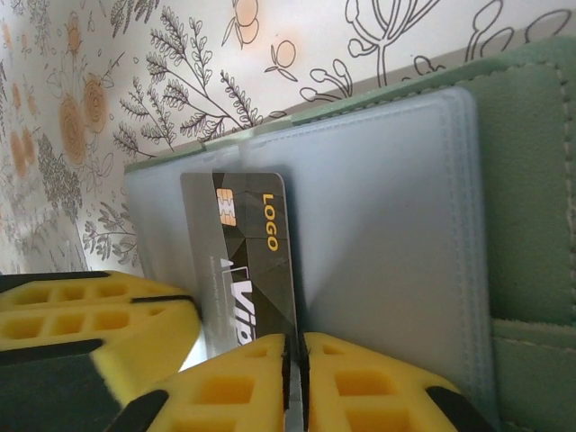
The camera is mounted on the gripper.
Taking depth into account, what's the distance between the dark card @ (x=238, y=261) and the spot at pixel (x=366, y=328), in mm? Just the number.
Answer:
43
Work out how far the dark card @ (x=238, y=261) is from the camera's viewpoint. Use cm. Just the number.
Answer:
10.5
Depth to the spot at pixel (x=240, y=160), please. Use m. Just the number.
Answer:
0.102
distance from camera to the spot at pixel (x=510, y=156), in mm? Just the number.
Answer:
61
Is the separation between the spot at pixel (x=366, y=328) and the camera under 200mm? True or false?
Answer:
True.
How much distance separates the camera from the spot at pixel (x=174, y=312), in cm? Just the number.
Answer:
12.2
